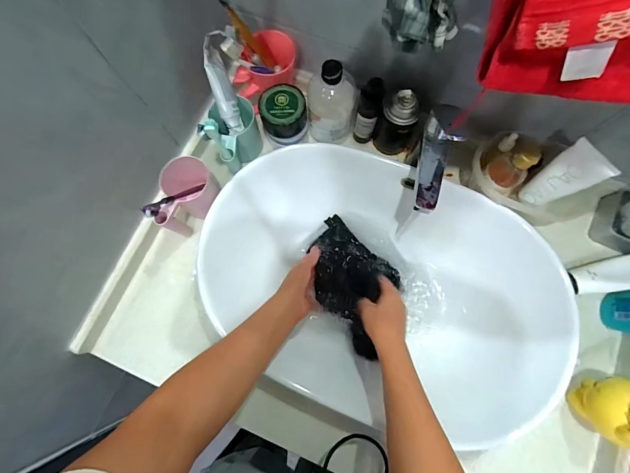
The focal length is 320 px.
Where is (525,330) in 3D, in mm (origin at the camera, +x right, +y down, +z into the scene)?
(323, 145, 495)

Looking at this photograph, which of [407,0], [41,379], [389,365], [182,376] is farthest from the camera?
[41,379]

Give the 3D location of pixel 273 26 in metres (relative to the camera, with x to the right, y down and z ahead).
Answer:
(-0.069, -0.347, 0.535)

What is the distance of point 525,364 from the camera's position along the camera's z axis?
1.591 feet

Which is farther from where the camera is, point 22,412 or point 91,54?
point 22,412

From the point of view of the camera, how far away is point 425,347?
578 mm

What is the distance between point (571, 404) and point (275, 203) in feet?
1.87

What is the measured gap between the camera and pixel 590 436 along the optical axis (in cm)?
49.1

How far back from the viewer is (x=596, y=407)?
446mm

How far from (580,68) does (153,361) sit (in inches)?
25.05

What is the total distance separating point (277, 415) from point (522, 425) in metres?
0.36

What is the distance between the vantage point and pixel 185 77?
0.50 m

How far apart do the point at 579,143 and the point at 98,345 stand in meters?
0.77

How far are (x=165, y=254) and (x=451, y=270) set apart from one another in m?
0.51

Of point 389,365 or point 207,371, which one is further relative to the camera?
point 389,365

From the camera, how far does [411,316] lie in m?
0.61

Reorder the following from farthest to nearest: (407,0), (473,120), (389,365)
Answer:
(473,120)
(389,365)
(407,0)

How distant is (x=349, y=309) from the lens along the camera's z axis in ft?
1.91

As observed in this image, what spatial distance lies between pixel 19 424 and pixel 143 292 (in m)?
0.23

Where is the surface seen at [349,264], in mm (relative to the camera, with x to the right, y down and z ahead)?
(65, 52, 607)

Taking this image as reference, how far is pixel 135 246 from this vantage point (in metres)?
0.55

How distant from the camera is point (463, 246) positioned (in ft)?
1.87
